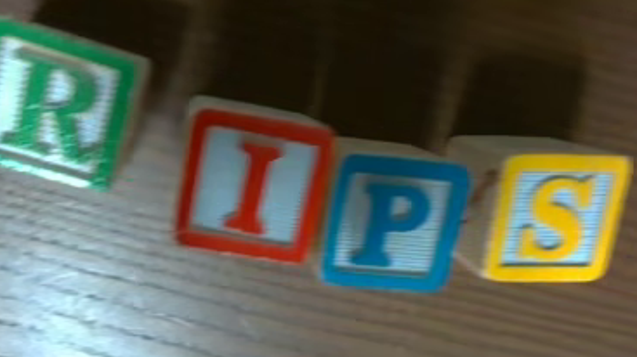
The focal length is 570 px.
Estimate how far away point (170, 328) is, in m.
0.159
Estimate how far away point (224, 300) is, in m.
0.158
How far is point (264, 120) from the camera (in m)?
0.113
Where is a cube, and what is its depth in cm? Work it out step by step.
Position in the image: (58, 85)
Endpoints: (31, 172), (68, 35)
Size in pixels = sqrt((68 - 31)^2 + (172 - 35)^2) = 142 px
Actual size ≈ 2.7 cm
Depth = focal length * actual size / size in pixels = 570 * 2.7 / 142 = 10.8 cm
